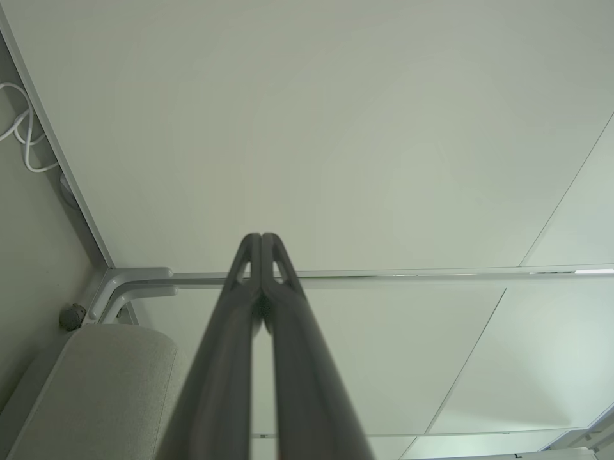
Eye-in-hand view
Please report the distance between the lens and the point at (x=168, y=269).
[A] 169.3 cm [B] 87.6 cm
Answer: B
Can you tell me which is farther away, the point at (x=254, y=172) or the point at (x=156, y=253)?
[A] the point at (x=254, y=172) [B] the point at (x=156, y=253)
Answer: B
How far is the point at (x=559, y=177) located from the point at (x=168, y=269)?
[A] 103.1 cm [B] 12.8 cm [C] 51.5 cm [D] 25.7 cm
Answer: A
distance camera the point at (x=105, y=243)
[A] 140.5 cm [B] 79.9 cm
Answer: B
depth from camera for the point at (x=449, y=340)
[A] 376.2 cm [B] 64.9 cm [C] 116.6 cm [D] 209.4 cm
Answer: C
depth from camera for the point at (x=57, y=302)
[A] 8.2 cm [B] 34.5 cm [C] 71.0 cm [D] 16.8 cm
Answer: C
What's the distance between the point at (x=254, y=172) and the point at (x=156, y=253)?
[A] 57.6 cm [B] 38.4 cm
Answer: B
